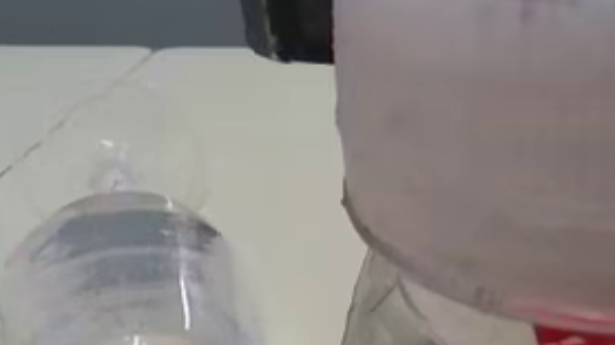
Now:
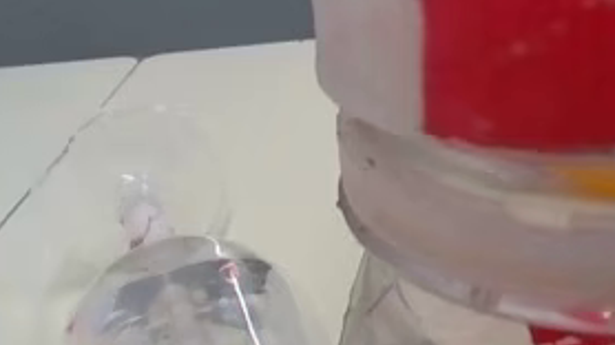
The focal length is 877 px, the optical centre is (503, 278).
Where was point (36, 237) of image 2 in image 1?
[19, 198]
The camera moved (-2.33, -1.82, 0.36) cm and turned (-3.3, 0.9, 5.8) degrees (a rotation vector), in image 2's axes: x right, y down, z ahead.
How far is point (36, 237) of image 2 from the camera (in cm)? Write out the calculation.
In image 1: (19, 198)
Lens distortion: too large to triangulate
Depth ≈ 38.6 cm
